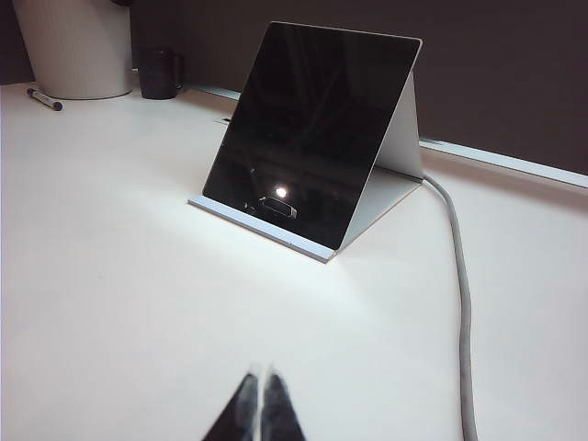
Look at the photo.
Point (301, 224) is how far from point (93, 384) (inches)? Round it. Around 10 in.
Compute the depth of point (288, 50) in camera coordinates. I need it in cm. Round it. Around 49 cm.
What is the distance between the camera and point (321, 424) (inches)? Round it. Around 10 in.
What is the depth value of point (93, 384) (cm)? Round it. Around 27 cm.
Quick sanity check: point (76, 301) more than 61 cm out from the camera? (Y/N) N.
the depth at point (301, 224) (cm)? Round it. Around 45 cm.
